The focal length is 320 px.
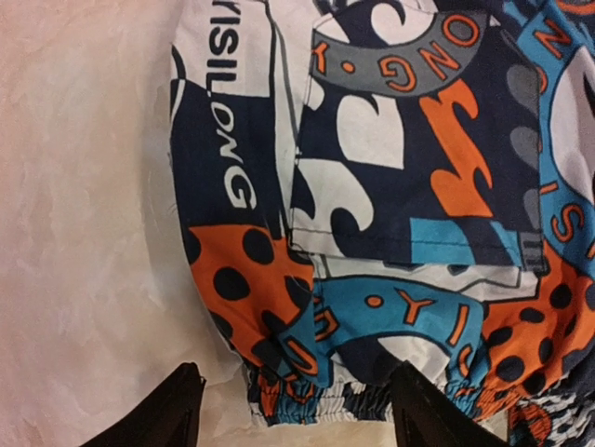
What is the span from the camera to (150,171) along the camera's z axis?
0.126 m

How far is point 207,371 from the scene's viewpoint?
127mm

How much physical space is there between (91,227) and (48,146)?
4.9cm

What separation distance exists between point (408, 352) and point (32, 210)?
180mm

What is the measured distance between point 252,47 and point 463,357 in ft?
0.498

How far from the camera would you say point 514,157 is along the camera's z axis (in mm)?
121

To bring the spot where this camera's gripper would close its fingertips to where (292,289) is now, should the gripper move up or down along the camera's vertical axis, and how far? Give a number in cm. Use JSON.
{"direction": "up", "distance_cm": 2.8}

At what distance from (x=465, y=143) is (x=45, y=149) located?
0.197 meters

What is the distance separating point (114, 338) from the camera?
0.122m

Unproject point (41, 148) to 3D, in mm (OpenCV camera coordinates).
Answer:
(-126, -35, 120)

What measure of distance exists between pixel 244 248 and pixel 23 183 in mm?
123

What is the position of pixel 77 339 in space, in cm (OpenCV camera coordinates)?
(-10.5, 5.8, 12.0)

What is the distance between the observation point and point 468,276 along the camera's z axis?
0.113 metres

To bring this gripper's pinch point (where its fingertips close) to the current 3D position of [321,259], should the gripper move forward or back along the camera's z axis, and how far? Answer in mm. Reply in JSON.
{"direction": "forward", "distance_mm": 22}

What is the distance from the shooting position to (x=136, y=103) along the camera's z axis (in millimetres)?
126

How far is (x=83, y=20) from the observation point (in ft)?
0.401

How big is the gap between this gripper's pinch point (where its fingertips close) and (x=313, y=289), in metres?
0.034

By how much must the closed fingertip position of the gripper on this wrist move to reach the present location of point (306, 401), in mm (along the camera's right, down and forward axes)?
(4, 20, 18)

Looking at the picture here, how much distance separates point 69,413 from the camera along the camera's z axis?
11.7 cm

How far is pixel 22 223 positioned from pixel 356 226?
159mm

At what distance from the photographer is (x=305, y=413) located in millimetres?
112

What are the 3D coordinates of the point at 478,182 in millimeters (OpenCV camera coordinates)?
(77, -15, 118)
